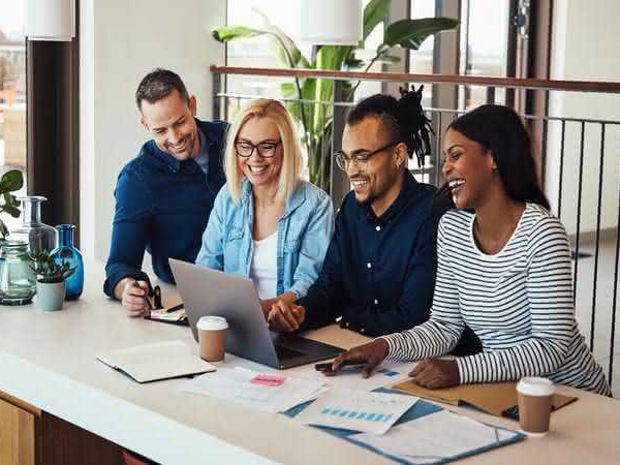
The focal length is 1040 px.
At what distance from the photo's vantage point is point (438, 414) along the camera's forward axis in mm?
1867

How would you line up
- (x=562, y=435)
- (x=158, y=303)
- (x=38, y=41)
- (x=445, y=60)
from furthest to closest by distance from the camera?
1. (x=445, y=60)
2. (x=38, y=41)
3. (x=158, y=303)
4. (x=562, y=435)

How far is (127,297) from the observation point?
102 inches

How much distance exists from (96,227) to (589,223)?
4154 mm

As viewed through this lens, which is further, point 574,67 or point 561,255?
point 574,67

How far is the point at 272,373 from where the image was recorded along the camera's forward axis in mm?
2137

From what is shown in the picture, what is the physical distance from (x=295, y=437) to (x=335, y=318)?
2.80 ft

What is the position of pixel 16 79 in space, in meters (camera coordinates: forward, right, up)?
(4.74, -1.33, 0.70)

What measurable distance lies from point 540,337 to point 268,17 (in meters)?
3.92

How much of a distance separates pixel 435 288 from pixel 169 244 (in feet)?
3.46

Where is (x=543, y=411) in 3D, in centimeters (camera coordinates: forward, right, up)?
(176, 39, -30)

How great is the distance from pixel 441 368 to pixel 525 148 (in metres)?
0.56

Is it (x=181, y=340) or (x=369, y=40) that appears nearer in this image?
(x=181, y=340)

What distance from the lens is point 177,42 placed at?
16.5ft

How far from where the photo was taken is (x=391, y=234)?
8.40 feet

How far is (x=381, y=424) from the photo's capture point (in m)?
1.80

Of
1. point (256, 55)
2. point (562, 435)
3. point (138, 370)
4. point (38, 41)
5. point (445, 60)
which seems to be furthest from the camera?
point (445, 60)

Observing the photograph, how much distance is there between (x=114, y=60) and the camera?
4760mm

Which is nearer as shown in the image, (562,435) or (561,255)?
(562,435)

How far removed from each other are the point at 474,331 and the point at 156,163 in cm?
121

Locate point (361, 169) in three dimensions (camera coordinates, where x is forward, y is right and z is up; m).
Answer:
(2.55, 0.12, 0.15)

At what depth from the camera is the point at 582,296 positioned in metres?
5.95

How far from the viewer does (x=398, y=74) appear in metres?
4.29
